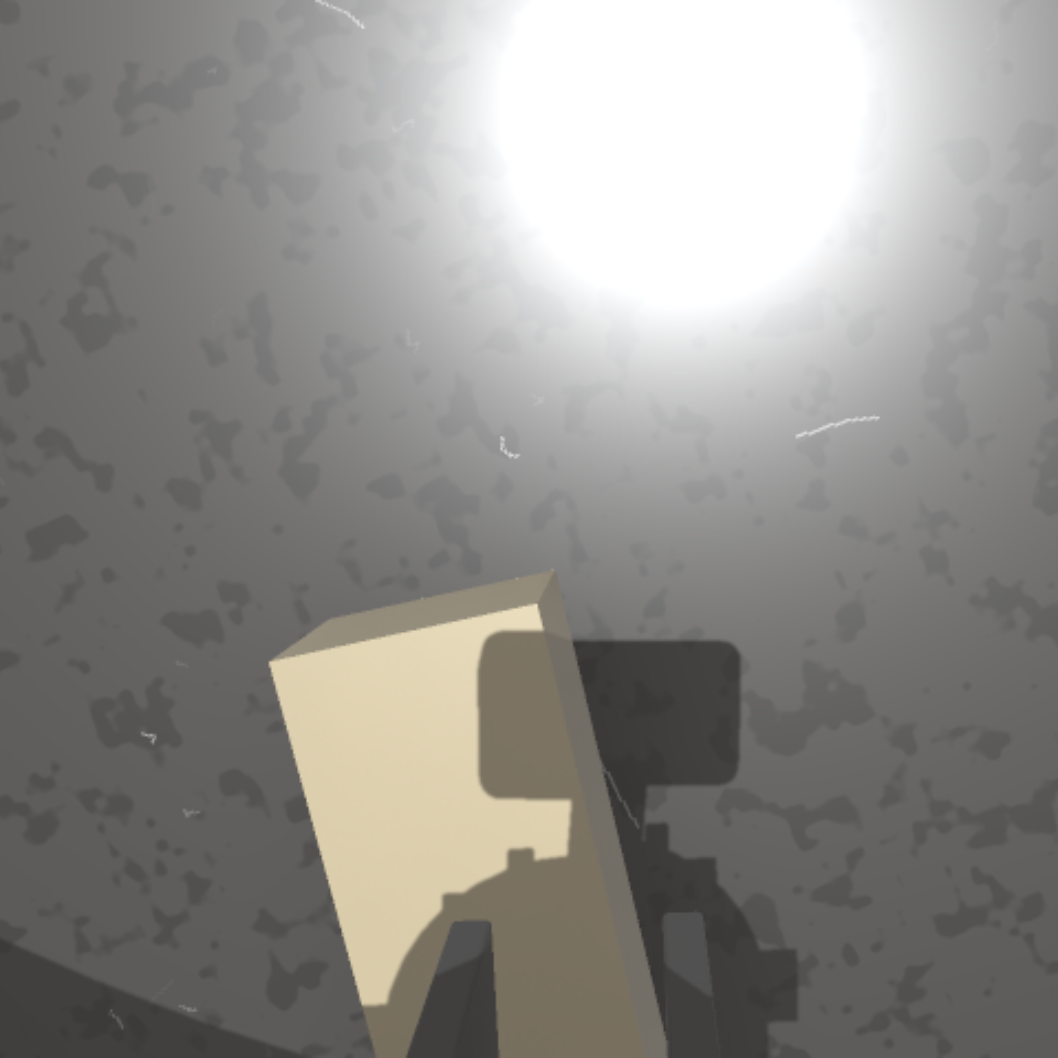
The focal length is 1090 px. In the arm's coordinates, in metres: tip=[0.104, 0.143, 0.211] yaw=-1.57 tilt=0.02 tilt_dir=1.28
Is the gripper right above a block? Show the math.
Block: pixel (470, 816)
Spot straight below the gripper: (613, 726)
Error right in the picture ~ -0.026 m
Error up in the picture ~ -0.005 m
Picture right, in the arm's axes = (cos(yaw), sin(yaw)) = (cos(-1.57), sin(-1.57)) = (0.001, -1.000)
Picture up, in the arm's axes = (-sin(yaw), cos(yaw)) = (1.000, 0.001)
Move = error right * picture right + error up * picture up = -0.026 * (0.001, -1.000) + (-0.005) * (1.000, 0.001) = (-0.005, 0.026) m
Goal = tip + move = (0.104, 0.143) + (-0.005, 0.026) = (0.099, 0.169) m
Length of the move = sqrt((-0.005)**2 + 0.026**2) = 0.026 m
Lined up (within 0.02 m)? 0.026 >= 0.02, so no
